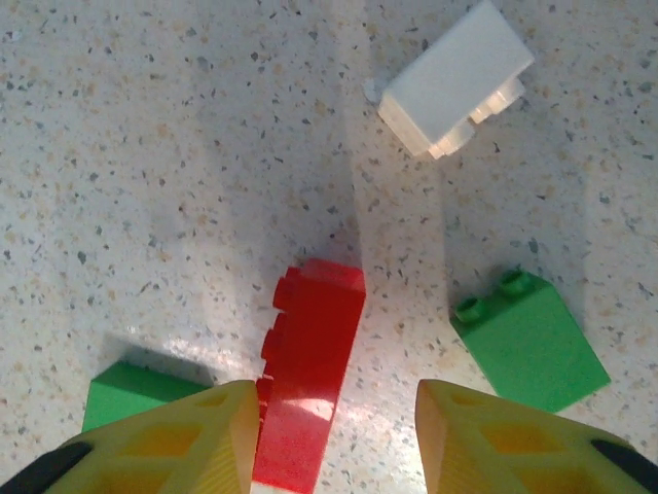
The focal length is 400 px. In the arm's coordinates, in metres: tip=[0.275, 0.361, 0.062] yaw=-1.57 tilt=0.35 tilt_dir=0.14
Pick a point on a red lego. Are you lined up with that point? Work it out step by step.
Red lego: at (319, 297)
Going straight down, the gripper lands at: (339, 370)
Gap right in the image ~ -0.005 m
Gap up in the image ~ 0.021 m
Image right, in the arm's axes = (cos(yaw), sin(yaw)) = (cos(-1.57), sin(-1.57)) = (0.001, -1.000)
Image up, in the arm's axes = (-sin(yaw), cos(yaw)) = (1.000, 0.001)
Move = gap right * image right + gap up * image up = -0.005 * (0.001, -1.000) + 0.021 * (1.000, 0.001) = (0.021, 0.005) m
Target = tip + move = (0.275, 0.361) + (0.021, 0.005) = (0.296, 0.366) m
Length of the move = sqrt(0.021**2 + 0.005**2) = 0.022 m
Lined up (within 0.02 m)? 0.022 >= 0.02, so no
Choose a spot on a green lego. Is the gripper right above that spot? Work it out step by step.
Green lego: at (524, 339)
Going straight down, the gripper lands at: (339, 370)
Gap right in the image ~ 0.056 m
Gap up in the image ~ 0.005 m
Image right, in the arm's axes = (cos(yaw), sin(yaw)) = (cos(-1.57), sin(-1.57)) = (0.001, -1.000)
Image up, in the arm's axes = (-sin(yaw), cos(yaw)) = (1.000, 0.001)
Move = gap right * image right + gap up * image up = 0.056 * (0.001, -1.000) + 0.005 * (1.000, 0.001) = (0.005, -0.056) m
Target = tip + move = (0.275, 0.361) + (0.005, -0.056) = (0.280, 0.305) m
Length of the move = sqrt(0.005**2 + (-0.056)**2) = 0.056 m
Lined up (within 0.02 m)? 0.056 >= 0.02, so no
